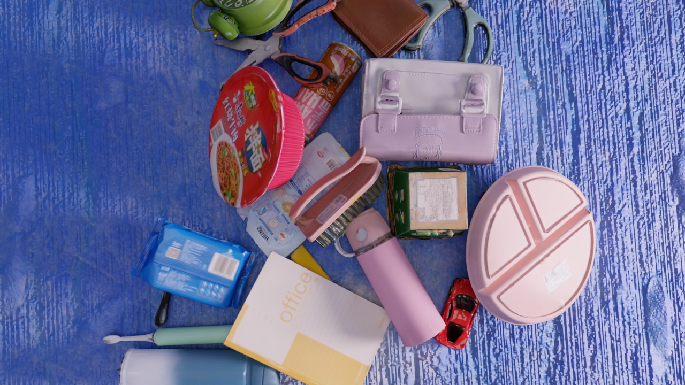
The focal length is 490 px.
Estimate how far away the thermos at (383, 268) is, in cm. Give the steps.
Edges: (351, 221), (433, 337)
True size parallel to the image plane ≈ 20.6 cm
Size in the image = √((433 − 351)² + (337 − 221)²) = 142 px
Distance = focal length × true size ÷ size in the image = 490 × 20.6 ÷ 142 = 71.1 cm
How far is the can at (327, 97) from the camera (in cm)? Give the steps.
Edges: (360, 57), (305, 139)
True size parallel to the image plane ≈ 14.6 cm
Size in the image = √((360 − 305)² + (139 − 57)²) = 99 px
Distance = focal length × true size ÷ size in the image = 490 × 14.6 ÷ 99 = 72.3 cm
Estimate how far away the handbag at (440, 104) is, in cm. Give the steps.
Edges: (361, 111), (501, 111)
True size parallel to the image plane ≈ 20.3 cm
Size in the image = 501 − 361 = 140 px
Distance = focal length × true size ÷ size in the image = 490 × 20.3 ÷ 140 = 71.0 cm
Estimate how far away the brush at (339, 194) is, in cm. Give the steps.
Edges: (299, 229), (380, 162)
True size parallel to the image plane ≈ 14.5 cm
Size in the image = √((380 − 299)² + (229 − 162)²) = 105 px
Distance = focal length × true size ÷ size in the image = 490 × 14.5 ÷ 105 = 67.7 cm
